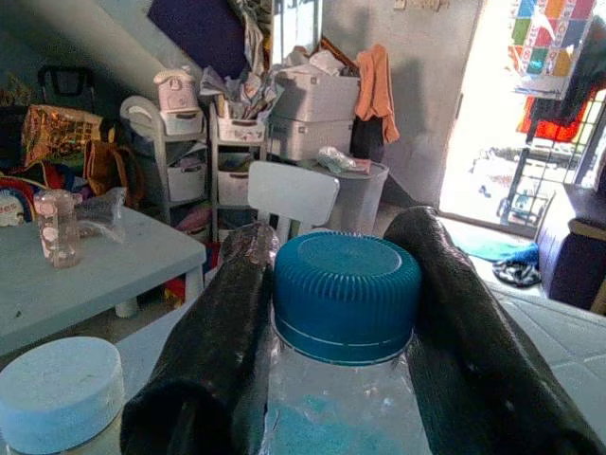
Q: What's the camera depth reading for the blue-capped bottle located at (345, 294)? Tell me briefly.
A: 0.068 meters from the camera.
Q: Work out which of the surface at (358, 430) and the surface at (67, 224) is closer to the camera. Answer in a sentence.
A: The surface at (358, 430) is in front.
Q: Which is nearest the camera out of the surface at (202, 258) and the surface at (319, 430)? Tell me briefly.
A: Closer: the surface at (319, 430)
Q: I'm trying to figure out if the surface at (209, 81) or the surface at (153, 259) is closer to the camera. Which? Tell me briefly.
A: Closer: the surface at (153, 259)
